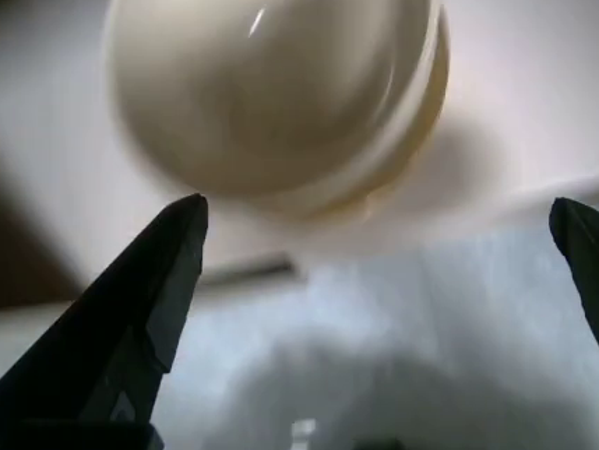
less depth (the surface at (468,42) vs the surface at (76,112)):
surface at (468,42)
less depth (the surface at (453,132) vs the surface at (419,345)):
surface at (453,132)
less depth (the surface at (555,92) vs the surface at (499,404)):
surface at (555,92)
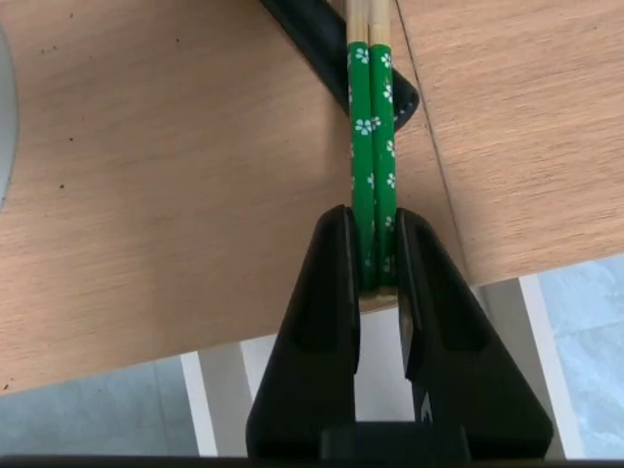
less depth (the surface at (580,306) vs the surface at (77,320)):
surface at (77,320)
